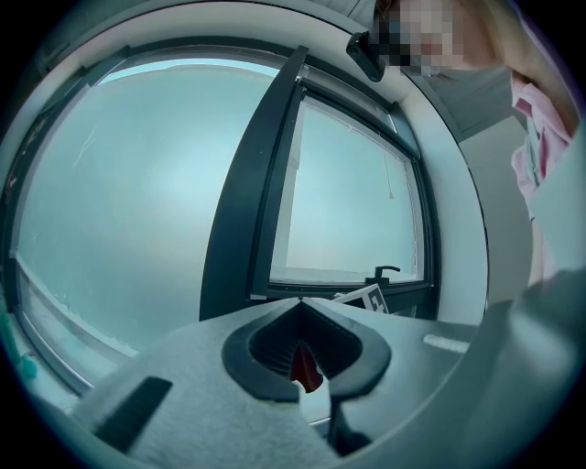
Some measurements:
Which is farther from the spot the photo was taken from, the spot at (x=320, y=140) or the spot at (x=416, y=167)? the spot at (x=416, y=167)
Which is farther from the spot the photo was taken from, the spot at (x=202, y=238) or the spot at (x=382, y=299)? the spot at (x=202, y=238)
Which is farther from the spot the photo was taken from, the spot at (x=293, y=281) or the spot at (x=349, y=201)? the spot at (x=349, y=201)
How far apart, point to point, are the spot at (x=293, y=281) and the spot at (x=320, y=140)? around 52.2 cm
